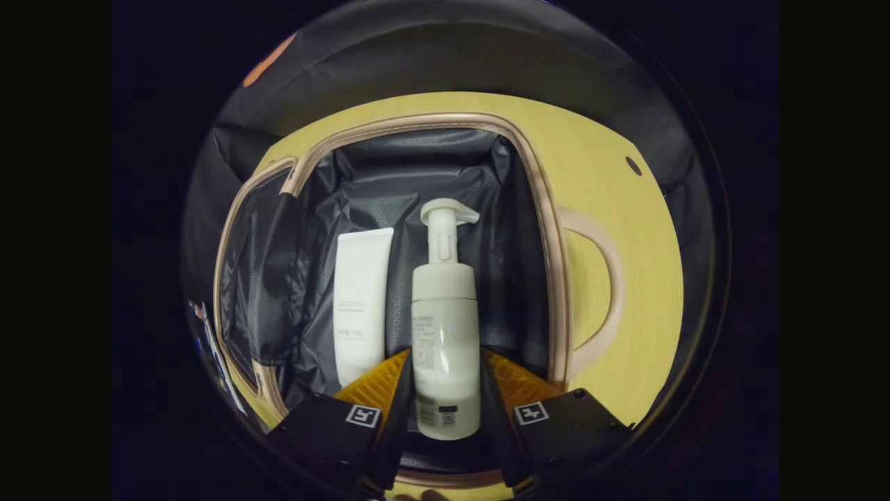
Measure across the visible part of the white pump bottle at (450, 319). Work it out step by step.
Physical size ≈ 3.4 cm
Endpoints: (411, 319), (477, 319)
Size in the image = 477 - 411 = 66 px
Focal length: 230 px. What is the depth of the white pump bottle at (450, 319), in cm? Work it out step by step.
Distance = focal length × physical size / size in the image = 230 × 3.4 / 66 = 11.8 cm
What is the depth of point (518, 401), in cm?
7.6
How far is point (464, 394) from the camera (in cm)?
9.7
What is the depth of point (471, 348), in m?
0.108
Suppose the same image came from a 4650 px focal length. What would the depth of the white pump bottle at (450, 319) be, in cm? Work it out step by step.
Distance = focal length × physical size / size in the image = 4650 × 3.4 / 66 = 239.5 cm
